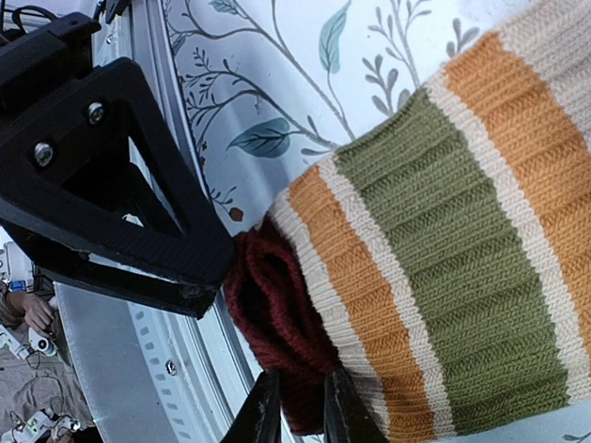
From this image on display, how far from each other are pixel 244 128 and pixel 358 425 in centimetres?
11.0

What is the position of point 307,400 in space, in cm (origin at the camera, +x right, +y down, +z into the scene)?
(0.4, 5.5, 8.8)

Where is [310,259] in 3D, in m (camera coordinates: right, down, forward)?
(0.004, 0.011, 0.092)

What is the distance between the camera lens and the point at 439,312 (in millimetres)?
70

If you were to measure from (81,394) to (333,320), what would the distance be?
0.907 meters

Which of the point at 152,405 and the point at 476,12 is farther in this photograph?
the point at 152,405

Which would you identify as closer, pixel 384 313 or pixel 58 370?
pixel 384 313

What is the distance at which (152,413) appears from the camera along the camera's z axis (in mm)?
209

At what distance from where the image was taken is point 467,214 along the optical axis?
64 mm

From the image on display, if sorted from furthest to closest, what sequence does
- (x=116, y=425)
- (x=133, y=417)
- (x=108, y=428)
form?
(x=108, y=428) → (x=116, y=425) → (x=133, y=417)

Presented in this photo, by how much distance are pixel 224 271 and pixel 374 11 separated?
0.094 meters

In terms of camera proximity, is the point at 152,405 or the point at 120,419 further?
the point at 120,419

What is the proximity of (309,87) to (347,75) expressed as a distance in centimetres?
1.5

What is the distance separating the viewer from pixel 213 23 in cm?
13.6

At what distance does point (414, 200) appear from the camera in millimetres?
72

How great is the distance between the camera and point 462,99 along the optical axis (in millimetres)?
62

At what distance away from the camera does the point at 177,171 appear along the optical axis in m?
0.091

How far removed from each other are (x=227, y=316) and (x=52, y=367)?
0.858 m

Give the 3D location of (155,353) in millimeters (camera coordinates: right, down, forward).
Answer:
(-93, 88, 187)

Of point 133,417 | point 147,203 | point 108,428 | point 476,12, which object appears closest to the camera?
point 476,12

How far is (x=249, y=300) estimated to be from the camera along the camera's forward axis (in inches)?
3.97

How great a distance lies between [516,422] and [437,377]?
0.107 feet

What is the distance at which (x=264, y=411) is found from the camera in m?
0.068
